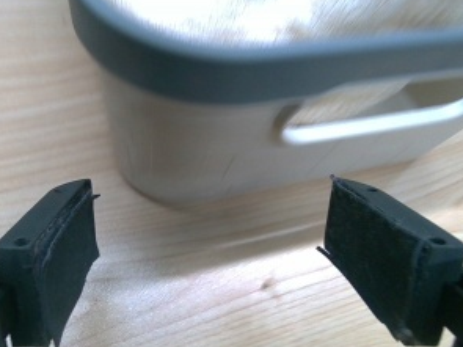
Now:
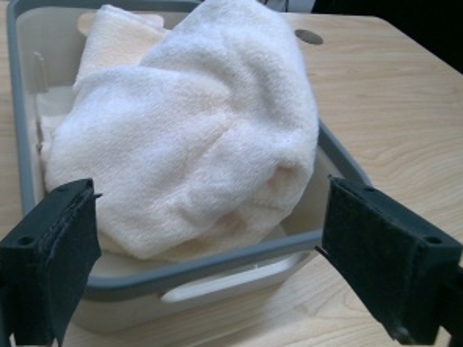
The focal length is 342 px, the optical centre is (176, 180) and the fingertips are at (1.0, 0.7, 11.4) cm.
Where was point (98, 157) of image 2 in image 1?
out of view
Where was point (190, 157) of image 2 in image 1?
out of view
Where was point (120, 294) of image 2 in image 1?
[229, 84]
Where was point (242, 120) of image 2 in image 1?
out of view
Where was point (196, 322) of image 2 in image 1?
[299, 202]
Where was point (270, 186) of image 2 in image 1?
out of view
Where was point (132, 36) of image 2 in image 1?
out of view
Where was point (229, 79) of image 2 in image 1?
out of view
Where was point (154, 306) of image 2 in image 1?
[263, 153]
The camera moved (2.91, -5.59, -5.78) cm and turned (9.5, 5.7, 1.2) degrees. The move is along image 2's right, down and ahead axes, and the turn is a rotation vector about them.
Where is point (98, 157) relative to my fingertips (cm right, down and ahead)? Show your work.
In image 1: out of view, so can't triangulate
Estimated depth ≈ 20.1 cm
Right of the camera = (x - centre x) × depth / focal length = (98 - 176) × 20.1 / 342 = -4.6 cm
Down from the camera = (y - centre y) × depth / focal length = (157 - 180) × 20.1 / 342 = -1.4 cm
From the fingertips = (right, down, depth) - fingertips = (-4.6, -1.4, 20.1) - (1.0, 0.7, 11.4) = (-5.6, -2.1, 8.7) cm
Between the fingers? no
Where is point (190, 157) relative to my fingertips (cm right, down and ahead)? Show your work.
In image 1: out of view, so can't triangulate
Estimated depth ≈ 19.9 cm
Right of the camera = (x - centre x) × depth / focal length = (190 - 176) × 19.9 / 342 = 0.8 cm
Down from the camera = (y - centre y) × depth / focal length = (157 - 180) × 19.9 / 342 = -1.3 cm
From the fingertips = (right, down, depth) - fingertips = (0.8, -1.3, 19.9) - (1.0, 0.7, 11.4) = (-0.2, -2.0, 8.5) cm
Between the fingers? no
